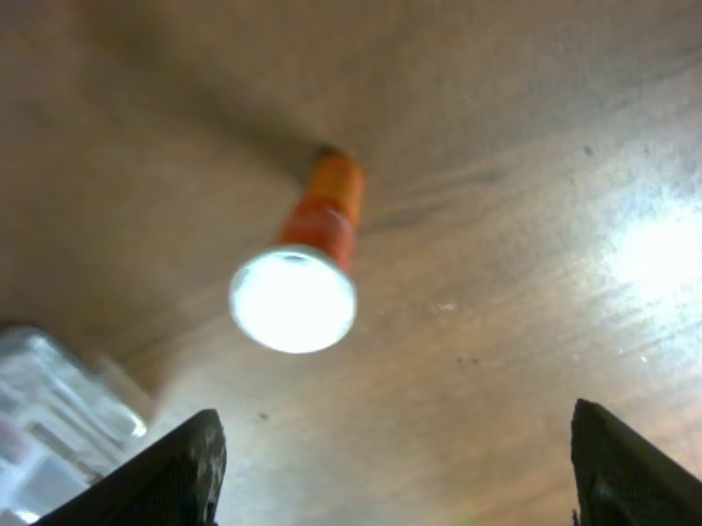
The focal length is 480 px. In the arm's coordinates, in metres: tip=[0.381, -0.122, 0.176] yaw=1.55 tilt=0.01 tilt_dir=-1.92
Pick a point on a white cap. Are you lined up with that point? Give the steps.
White cap: at (293, 298)
Spot straight below the gripper: (384, 185)
Error right in the picture: about -0.025 m
Error up in the picture: about 0.004 m
Picture right, in the arm's axes = (cos(yaw), sin(yaw)) = (cos(1.55), sin(1.55)) = (0.021, 1.000)
Picture up, in the arm's axes = (-sin(yaw), cos(yaw)) = (-1.000, 0.021)
Move = error right * picture right + error up * picture up = -0.025 * (0.021, 1.000) + 0.004 * (-1.000, 0.021) = (-0.005, -0.025) m
New position = tip + move = (0.381, -0.122) + (-0.005, -0.025) = (0.376, -0.147) m
Distance to move = sqrt((-0.005)^2 + (-0.025)^2) = 0.025 m
Lined up (within 0.02 m)? 0.025 >= 0.02, so no
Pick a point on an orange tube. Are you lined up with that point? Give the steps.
Orange tube: at (322, 209)
Spot straight below the gripper: (384, 185)
Error right in the picture: about -0.023 m
Error up in the picture: about 0.013 m (as if seen from straight overhead; perspective puts the point's pixel below the landing spot)
Picture right, in the arm's axes = (cos(yaw), sin(yaw)) = (cos(1.55), sin(1.55)) = (0.021, 1.000)
Picture up, in the arm's axes = (-sin(yaw), cos(yaw)) = (-1.000, 0.021)
Move = error right * picture right + error up * picture up = -0.023 * (0.021, 1.000) + 0.013 * (-1.000, 0.021) = (-0.013, -0.023) m
New position = tip + move = (0.381, -0.122) + (-0.013, -0.023) = (0.368, -0.145) m
Distance to move = sqrt((-0.013)^2 + (-0.023)^2) = 0.026 m
Lined up (within 0.02 m)? 0.026 >= 0.02, so no
